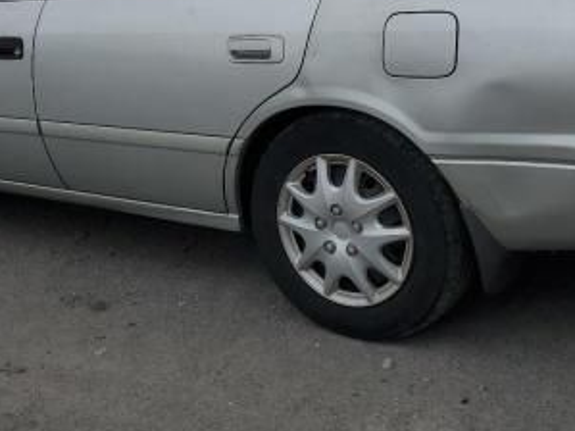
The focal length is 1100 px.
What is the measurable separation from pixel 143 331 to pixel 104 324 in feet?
0.53

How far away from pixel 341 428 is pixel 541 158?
34.7 inches

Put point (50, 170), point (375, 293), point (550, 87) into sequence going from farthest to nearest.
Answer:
point (50, 170)
point (375, 293)
point (550, 87)

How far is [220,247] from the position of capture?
4366 millimetres

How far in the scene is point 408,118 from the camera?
119 inches

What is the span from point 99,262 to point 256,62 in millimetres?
1348

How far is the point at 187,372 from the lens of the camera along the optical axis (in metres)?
3.34

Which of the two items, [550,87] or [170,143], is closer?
[550,87]

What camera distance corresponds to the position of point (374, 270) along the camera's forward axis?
3300mm

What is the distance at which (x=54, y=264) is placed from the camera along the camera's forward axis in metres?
4.30

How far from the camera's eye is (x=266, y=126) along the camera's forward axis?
3.36m

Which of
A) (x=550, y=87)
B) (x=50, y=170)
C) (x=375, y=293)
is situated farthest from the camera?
(x=50, y=170)

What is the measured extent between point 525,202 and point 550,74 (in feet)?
1.21

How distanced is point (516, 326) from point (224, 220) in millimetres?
995

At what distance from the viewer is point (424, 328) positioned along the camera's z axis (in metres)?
3.32

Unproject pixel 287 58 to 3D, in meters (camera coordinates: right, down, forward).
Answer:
(0.00, -0.46, 3.22)

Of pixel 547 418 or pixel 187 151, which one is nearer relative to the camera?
pixel 547 418

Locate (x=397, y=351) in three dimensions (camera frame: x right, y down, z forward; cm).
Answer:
(33, 41, 335)

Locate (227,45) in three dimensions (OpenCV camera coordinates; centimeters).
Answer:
(-18, -52, 334)

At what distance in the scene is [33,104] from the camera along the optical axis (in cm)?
391

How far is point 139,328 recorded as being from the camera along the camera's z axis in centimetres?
367

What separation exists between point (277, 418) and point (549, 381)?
0.77m

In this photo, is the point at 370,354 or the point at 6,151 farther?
the point at 6,151
